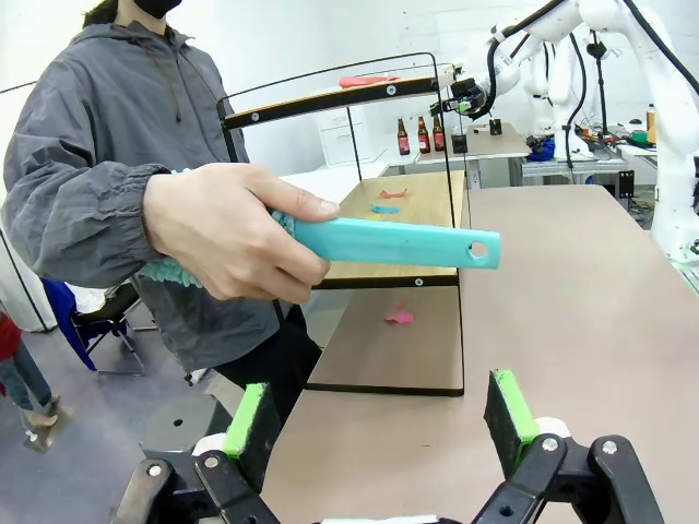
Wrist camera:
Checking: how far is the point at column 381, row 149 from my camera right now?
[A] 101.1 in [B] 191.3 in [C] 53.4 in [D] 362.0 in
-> A
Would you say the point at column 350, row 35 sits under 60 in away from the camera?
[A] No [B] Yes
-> A
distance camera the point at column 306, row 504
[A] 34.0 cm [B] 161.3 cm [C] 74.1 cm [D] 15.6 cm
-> A
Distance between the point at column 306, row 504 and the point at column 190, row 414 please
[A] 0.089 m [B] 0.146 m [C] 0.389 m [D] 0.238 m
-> B
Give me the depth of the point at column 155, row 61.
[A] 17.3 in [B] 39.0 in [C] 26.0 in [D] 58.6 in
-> A
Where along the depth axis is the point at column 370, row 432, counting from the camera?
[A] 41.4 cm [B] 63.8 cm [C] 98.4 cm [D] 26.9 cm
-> A
